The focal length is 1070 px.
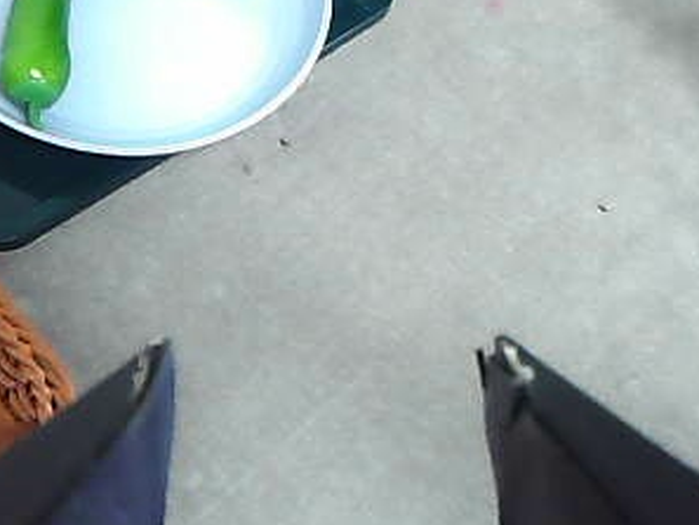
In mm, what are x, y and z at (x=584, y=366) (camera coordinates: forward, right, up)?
(500, 108, -47)

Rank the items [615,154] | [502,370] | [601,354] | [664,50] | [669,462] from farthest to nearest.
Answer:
[664,50] > [615,154] > [601,354] > [502,370] > [669,462]

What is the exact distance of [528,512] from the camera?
0.376 feet

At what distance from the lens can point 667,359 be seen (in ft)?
1.682

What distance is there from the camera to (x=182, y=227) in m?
0.481

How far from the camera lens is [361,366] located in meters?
0.473

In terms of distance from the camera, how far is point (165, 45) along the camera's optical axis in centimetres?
51.8

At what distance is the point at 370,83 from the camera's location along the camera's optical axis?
0.541 m

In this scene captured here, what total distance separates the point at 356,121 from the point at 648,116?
0.165m

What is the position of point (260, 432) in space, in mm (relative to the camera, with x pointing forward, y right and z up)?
(450, -37, -70)

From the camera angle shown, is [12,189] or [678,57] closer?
[12,189]

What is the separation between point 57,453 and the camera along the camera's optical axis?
101 millimetres

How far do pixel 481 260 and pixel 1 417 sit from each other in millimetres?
233

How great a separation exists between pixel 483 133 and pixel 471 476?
177 millimetres

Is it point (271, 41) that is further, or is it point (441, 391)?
point (271, 41)

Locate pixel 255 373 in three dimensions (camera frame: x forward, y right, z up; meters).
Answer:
(0.460, -0.040, -0.047)

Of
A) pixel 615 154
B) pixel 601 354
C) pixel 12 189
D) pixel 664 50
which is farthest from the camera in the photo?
pixel 664 50

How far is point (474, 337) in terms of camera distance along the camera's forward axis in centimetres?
49.2

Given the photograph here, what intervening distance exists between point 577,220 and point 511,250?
42mm

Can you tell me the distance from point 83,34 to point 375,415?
22.9 centimetres

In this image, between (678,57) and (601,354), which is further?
(678,57)

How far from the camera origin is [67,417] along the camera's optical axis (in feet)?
0.356

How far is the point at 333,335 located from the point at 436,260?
0.065m
